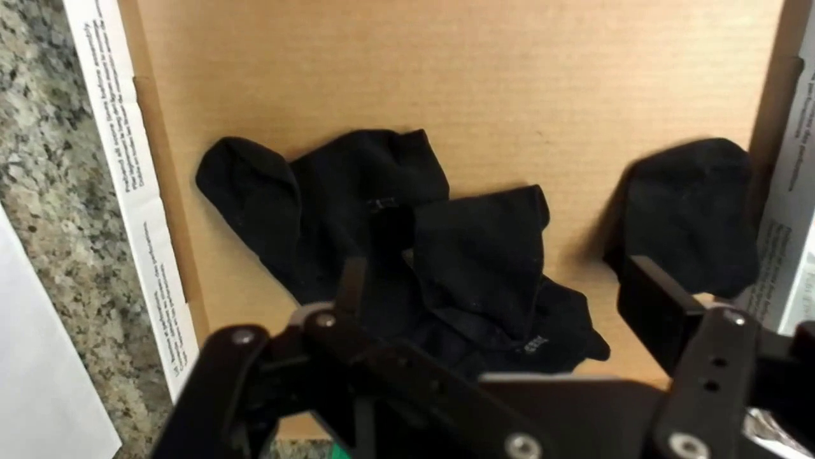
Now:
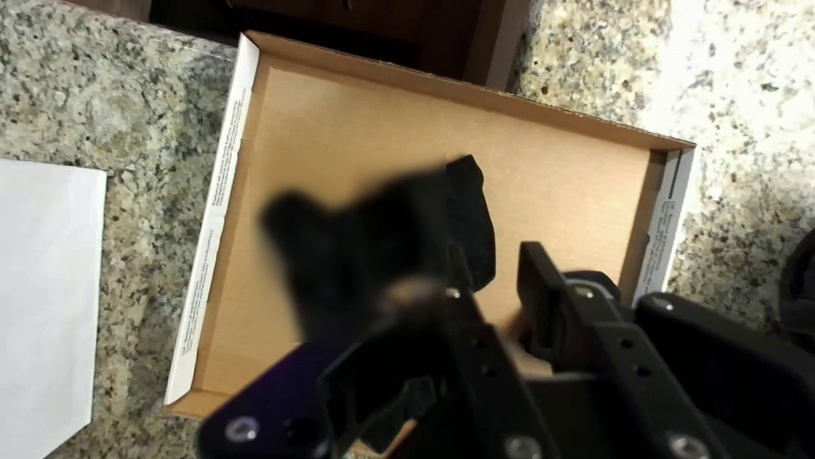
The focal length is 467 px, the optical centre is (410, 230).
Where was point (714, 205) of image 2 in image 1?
out of view
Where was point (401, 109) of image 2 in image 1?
out of view
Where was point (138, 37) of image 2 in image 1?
out of view
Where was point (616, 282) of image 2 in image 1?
[746, 145]
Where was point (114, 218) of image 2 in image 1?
[31, 229]
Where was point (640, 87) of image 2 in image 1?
out of view
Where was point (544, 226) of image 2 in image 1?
[621, 88]
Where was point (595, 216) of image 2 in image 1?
[707, 50]
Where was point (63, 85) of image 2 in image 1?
out of view
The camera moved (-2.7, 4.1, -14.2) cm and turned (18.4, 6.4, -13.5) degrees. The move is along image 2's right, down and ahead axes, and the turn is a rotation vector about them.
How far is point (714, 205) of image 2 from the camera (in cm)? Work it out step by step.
Match in image 1: out of view, so can't triangulate
Estimated depth ≈ 46.0 cm
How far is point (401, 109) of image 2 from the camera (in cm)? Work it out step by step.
Match in image 1: out of view, so can't triangulate
Estimated depth ≈ 42.5 cm
